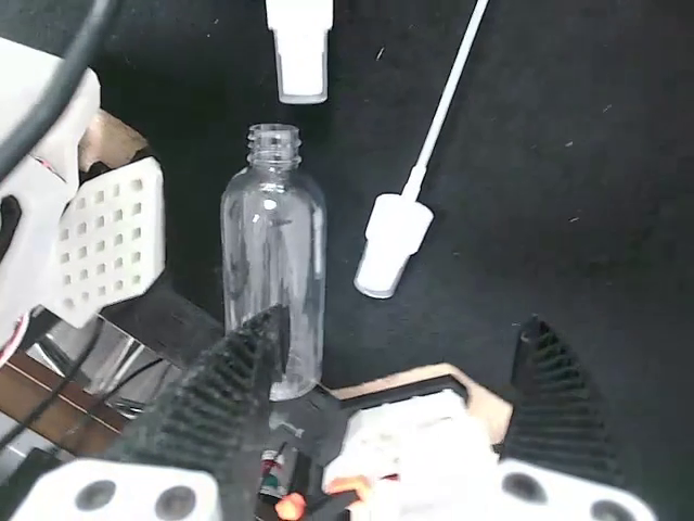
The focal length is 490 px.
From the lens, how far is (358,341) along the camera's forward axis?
0.240m

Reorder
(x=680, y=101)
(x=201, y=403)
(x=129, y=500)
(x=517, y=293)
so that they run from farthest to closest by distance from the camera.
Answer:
(x=517, y=293) → (x=680, y=101) → (x=201, y=403) → (x=129, y=500)

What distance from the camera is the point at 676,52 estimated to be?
180 mm

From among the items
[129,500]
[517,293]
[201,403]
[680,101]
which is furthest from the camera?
[517,293]

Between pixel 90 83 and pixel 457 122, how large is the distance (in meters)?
0.135

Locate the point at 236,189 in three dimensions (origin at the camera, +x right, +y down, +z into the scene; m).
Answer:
(-0.039, -0.024, 0.183)

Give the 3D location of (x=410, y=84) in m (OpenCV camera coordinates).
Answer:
(0.027, -0.066, 0.192)

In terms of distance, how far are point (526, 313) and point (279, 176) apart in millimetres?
129

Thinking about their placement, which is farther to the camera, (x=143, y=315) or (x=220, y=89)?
(x=143, y=315)

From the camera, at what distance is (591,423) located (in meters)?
0.088

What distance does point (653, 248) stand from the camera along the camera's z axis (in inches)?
8.22

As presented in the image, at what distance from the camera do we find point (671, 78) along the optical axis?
18.4 centimetres

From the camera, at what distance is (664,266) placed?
8.33 inches

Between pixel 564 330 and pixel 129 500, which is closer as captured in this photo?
pixel 129 500

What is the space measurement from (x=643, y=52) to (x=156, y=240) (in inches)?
8.03

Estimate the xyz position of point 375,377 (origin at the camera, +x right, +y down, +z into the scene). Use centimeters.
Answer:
(1.7, 6.2, 24.8)

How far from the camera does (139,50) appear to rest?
194mm

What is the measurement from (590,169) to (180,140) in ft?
0.552

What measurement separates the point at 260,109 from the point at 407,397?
156 millimetres

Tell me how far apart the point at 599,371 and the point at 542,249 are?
71 mm

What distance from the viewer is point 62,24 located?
7.56 inches

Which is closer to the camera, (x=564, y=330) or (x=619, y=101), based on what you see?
(x=619, y=101)

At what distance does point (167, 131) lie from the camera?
0.206 m
